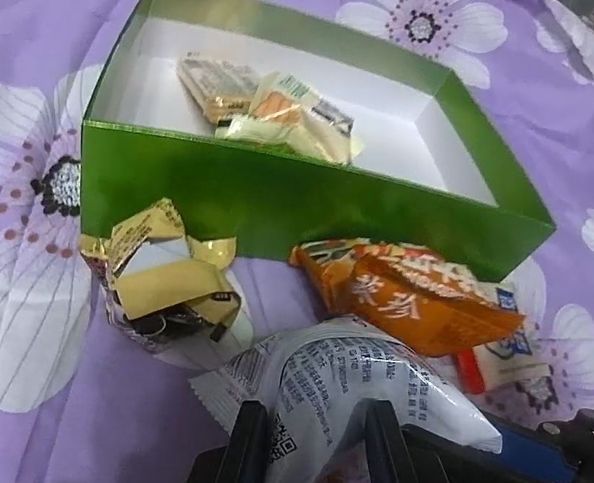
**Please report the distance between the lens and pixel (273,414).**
0.112 m

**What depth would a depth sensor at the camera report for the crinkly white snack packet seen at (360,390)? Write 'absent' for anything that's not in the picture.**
0.113 m

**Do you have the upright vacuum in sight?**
Nope

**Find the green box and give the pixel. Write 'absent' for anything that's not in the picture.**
(294,209)

